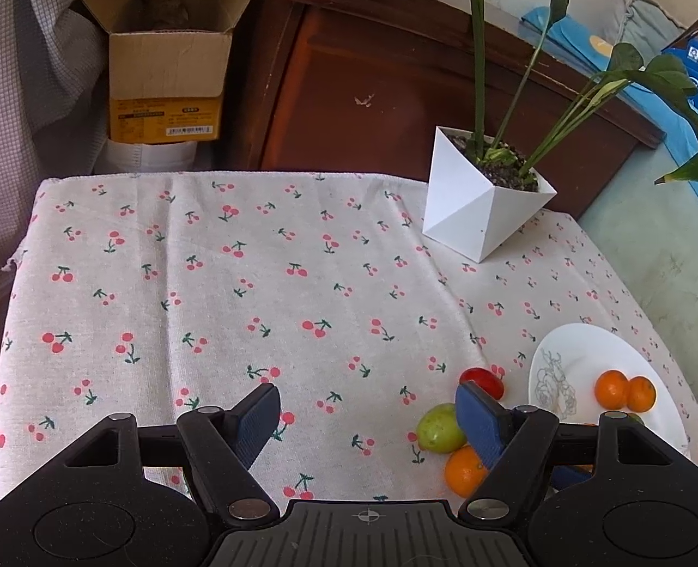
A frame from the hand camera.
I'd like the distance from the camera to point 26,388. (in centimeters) About 15.1 cm from the camera.
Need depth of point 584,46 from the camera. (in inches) Estimated at 18.8 in.
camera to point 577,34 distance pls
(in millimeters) Approximately 490 mm.
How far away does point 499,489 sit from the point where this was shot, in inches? The depth is 2.5 in.
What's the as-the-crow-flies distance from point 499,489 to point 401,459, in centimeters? That's roughly 15.0 cm.
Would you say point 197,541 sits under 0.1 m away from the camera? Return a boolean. True
